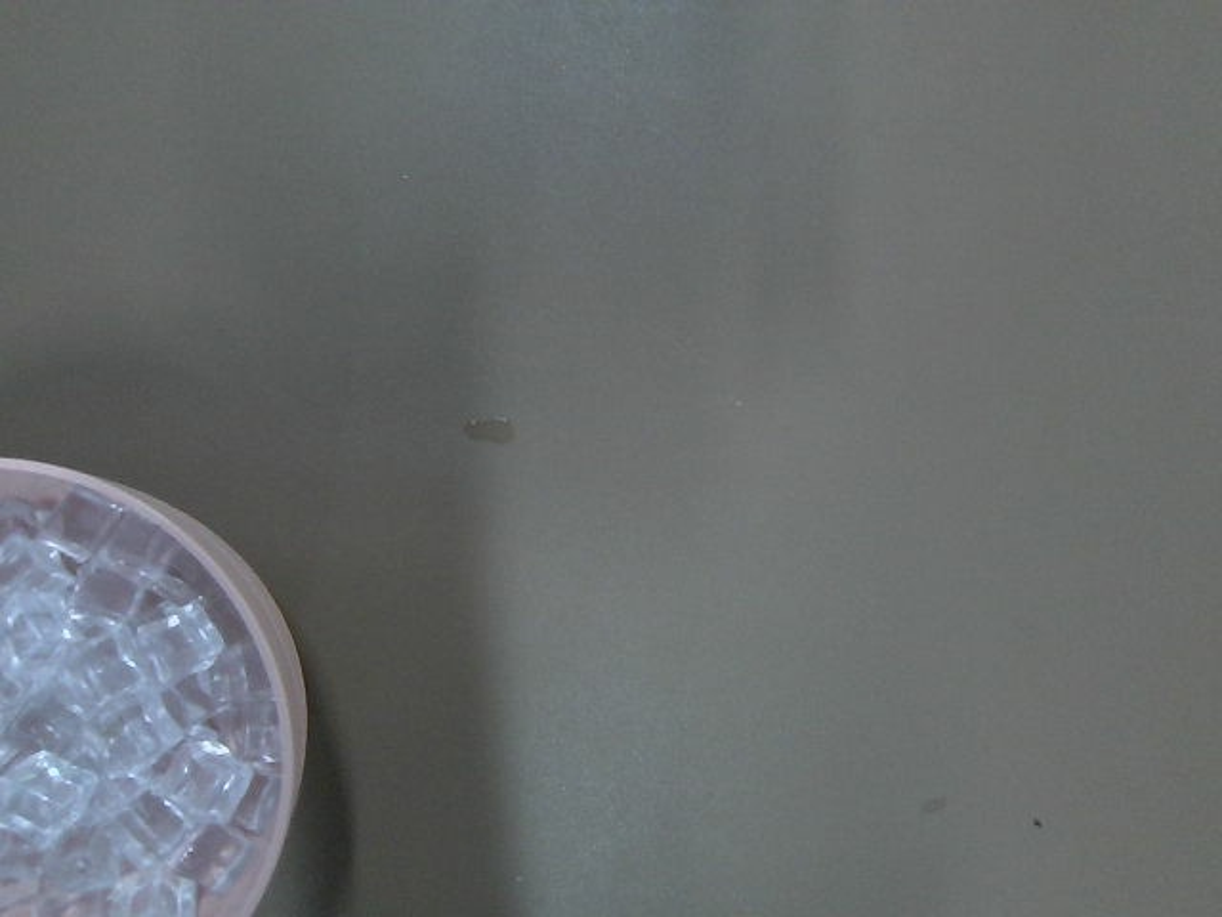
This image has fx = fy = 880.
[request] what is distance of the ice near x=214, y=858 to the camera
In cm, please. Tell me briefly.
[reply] Seen from the camera, the ice near x=214, y=858 lies at a depth of 33.4 centimetres.
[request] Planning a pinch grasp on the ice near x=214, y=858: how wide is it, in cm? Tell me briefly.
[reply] To grasp the ice near x=214, y=858, the gripper must open about 2.2 centimetres.
